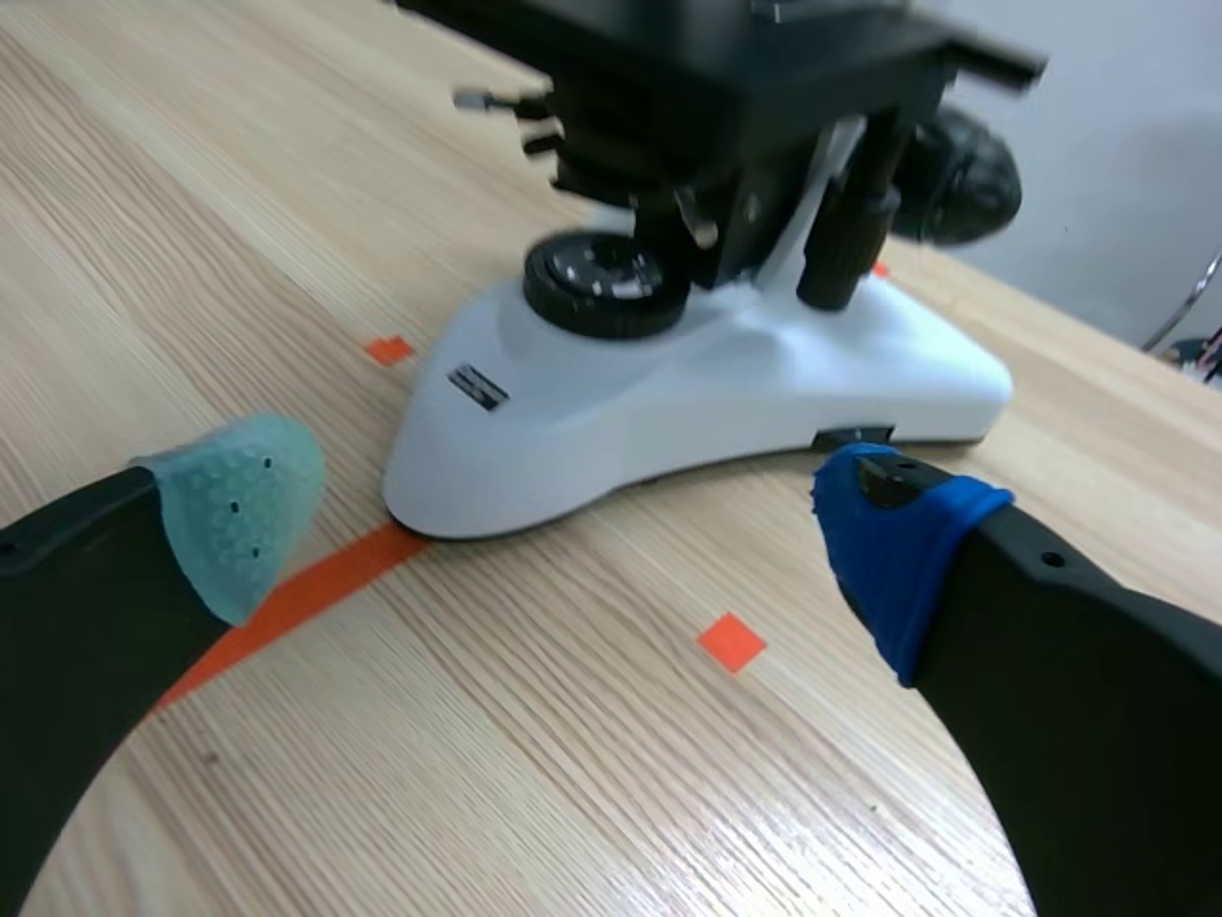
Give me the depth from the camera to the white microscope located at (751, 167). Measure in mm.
266 millimeters
